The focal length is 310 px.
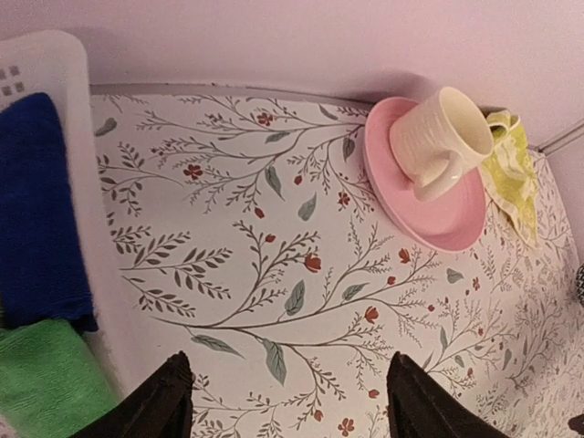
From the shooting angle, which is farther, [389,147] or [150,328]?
[389,147]

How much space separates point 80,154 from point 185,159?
13.3 cm

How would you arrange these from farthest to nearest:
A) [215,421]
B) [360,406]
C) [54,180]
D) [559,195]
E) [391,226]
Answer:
[559,195]
[391,226]
[360,406]
[215,421]
[54,180]

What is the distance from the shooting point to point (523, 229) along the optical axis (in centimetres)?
41.3

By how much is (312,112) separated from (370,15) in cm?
12.1

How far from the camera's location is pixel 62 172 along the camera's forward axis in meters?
0.151

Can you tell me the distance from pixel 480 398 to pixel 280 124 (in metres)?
0.395

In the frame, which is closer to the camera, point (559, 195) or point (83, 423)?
point (83, 423)

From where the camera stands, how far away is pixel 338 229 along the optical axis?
0.936 ft

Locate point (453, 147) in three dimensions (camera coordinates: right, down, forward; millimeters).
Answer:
(161, -66, 271)

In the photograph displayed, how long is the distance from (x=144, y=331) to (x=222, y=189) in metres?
0.130

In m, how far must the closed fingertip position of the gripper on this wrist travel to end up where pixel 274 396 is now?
0.151

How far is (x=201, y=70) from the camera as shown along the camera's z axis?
278mm

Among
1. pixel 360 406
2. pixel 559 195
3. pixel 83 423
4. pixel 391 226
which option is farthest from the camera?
pixel 559 195

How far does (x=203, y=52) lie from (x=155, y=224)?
0.164 meters

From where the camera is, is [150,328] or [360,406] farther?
[360,406]

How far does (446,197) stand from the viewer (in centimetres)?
35.1

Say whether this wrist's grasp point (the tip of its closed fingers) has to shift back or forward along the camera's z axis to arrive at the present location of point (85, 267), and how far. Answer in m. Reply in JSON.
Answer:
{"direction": "forward", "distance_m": 0.048}

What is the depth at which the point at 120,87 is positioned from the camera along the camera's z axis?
0.252m

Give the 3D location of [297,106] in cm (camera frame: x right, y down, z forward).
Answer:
(0.9, -11.5, 31.9)

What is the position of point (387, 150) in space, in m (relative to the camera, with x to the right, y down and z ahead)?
(0.110, -0.072, 0.333)

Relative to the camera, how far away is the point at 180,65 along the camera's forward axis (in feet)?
0.866

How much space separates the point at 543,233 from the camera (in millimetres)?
457

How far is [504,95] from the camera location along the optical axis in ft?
1.285

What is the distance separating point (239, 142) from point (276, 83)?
9.3 cm

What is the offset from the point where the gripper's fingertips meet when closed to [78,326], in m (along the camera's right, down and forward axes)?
(-0.119, 0.011, 0.046)

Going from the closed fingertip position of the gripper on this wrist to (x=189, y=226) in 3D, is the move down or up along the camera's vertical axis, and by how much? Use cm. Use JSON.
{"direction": "up", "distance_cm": 4.2}
